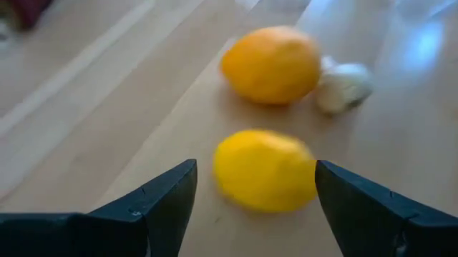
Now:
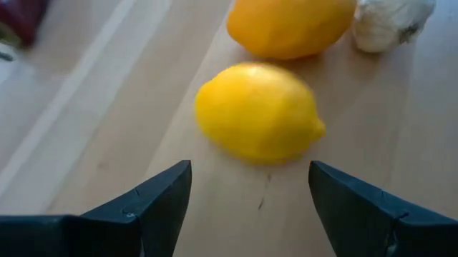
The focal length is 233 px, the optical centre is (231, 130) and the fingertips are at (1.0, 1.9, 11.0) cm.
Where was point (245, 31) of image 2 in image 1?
[237, 73]
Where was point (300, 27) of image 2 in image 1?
[278, 84]
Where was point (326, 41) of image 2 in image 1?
[295, 98]
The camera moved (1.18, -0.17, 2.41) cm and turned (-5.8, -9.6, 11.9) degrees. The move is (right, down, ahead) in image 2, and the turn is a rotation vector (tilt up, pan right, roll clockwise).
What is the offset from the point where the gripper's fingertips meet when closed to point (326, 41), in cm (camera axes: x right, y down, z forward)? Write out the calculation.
Match in image 1: (295, 98)
Lens distortion: small, but the point shifts too little to triangulate reliably
Estimated depth ~ 13.7 cm
Right of the camera ~ 5.7 cm
Down from the camera ~ -5.4 cm
From the fingertips = (right, down, depth) - fingertips = (5.7, -5.4, 13.7) - (1.0, 1.9, 11.0) = (4.7, -7.3, 2.7) cm
Between the fingers? no
